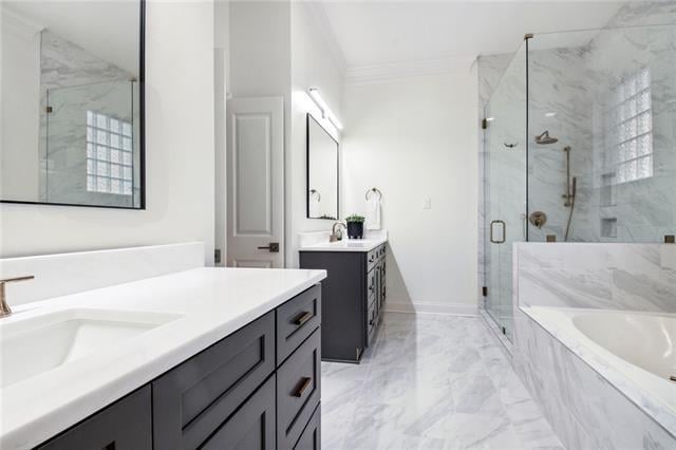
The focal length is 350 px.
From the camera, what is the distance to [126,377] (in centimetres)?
42

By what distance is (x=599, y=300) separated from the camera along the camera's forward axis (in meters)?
1.99

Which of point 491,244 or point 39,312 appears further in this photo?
point 491,244

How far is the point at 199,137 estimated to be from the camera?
4.93 feet

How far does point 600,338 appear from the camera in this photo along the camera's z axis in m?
1.67

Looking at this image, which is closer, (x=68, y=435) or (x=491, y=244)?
(x=68, y=435)

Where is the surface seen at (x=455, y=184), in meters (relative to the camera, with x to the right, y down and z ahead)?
(1.24, -0.43, 3.69)

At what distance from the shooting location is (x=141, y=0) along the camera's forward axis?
1.18m

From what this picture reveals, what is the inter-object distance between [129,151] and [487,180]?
3209 mm

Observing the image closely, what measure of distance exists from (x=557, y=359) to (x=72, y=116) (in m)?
1.97

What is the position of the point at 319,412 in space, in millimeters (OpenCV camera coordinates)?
(-67, 681, 1275)

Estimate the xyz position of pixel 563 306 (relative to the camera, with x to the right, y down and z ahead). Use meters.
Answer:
(1.32, 0.48, 2.06)

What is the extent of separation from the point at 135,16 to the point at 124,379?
122cm

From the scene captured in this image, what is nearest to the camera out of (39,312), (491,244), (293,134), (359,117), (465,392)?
(39,312)

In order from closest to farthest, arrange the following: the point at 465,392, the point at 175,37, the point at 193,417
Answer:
1. the point at 193,417
2. the point at 175,37
3. the point at 465,392

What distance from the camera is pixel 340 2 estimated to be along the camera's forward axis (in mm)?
2734

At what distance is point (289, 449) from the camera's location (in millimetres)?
970

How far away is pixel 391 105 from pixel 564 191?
6.81 feet

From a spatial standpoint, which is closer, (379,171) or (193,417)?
(193,417)

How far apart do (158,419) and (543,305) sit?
220cm

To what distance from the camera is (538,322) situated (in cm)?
167

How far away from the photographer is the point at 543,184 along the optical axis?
237 cm

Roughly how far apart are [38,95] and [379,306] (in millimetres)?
2843
